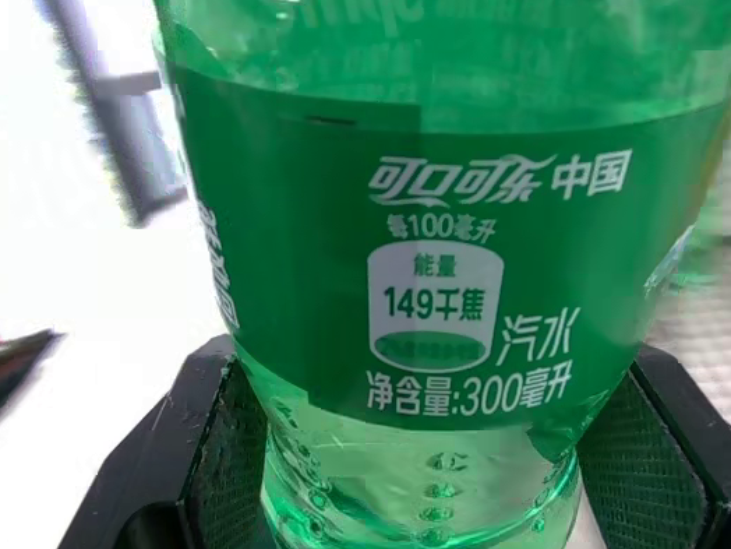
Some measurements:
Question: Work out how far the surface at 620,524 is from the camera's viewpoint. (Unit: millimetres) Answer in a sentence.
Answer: That's 73 millimetres.

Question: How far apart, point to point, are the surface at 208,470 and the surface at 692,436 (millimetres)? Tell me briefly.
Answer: roughly 56 millimetres

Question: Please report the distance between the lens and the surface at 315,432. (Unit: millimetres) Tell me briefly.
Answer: Depth: 67 millimetres.

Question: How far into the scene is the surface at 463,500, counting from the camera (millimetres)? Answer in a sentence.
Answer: The depth is 72 millimetres.

